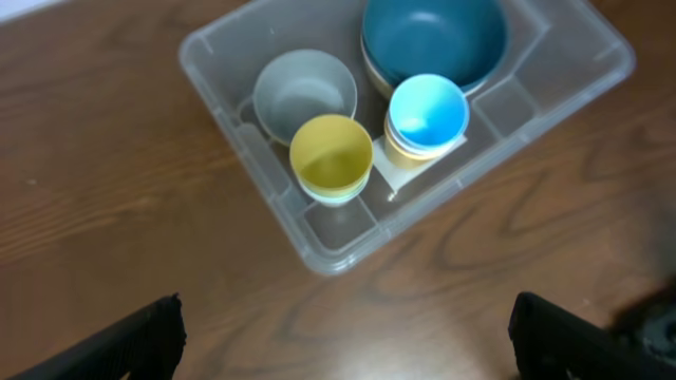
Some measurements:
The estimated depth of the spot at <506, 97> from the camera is 47.3 centimeters.
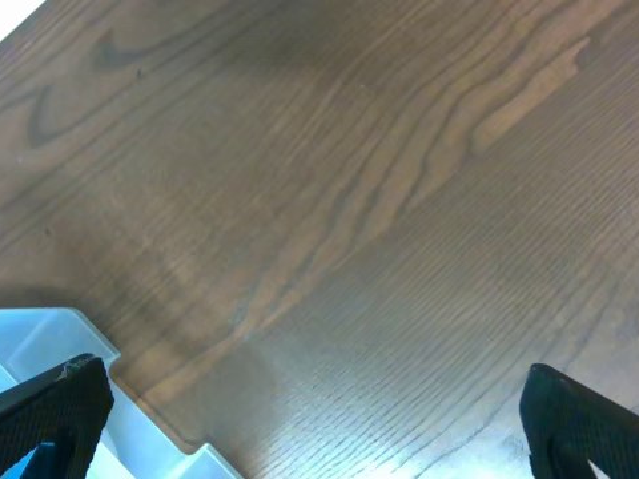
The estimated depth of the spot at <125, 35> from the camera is 37.1 centimeters.
